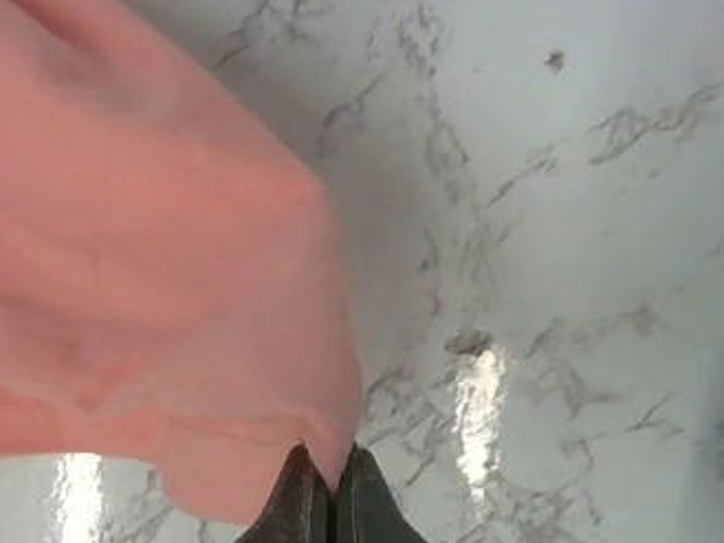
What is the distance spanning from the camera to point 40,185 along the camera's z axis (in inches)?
8.65

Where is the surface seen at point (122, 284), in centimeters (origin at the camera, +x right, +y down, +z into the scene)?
(-6.1, 0.4, 21.9)

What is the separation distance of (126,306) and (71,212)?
2.8 centimetres

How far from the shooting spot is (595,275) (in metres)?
0.25

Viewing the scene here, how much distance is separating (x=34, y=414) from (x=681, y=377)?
18.6 cm

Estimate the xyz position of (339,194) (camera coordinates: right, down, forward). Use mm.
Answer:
(-6, -22, 249)

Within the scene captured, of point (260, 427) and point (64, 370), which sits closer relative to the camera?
point (260, 427)

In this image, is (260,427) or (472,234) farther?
(472,234)

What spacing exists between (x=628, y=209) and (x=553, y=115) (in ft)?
0.11

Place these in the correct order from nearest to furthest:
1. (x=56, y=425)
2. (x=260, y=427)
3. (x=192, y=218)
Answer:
(x=260, y=427) → (x=192, y=218) → (x=56, y=425)

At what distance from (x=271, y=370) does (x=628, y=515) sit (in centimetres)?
13.0

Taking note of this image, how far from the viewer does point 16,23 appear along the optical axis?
0.22 m

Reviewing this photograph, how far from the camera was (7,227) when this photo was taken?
8.84 inches

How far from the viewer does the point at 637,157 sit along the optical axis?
0.810 feet

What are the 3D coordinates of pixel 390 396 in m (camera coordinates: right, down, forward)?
(0.008, 0.037, 0.250)

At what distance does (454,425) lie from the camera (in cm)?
24.9

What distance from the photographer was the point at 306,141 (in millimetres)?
249

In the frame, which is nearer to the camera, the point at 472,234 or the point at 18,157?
the point at 18,157

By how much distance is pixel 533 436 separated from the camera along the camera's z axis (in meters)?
0.25

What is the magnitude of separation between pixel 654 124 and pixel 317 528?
0.599 feet

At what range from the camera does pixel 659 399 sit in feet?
0.81

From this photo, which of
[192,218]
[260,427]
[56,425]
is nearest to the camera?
[260,427]

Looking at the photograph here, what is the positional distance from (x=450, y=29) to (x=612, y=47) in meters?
0.05
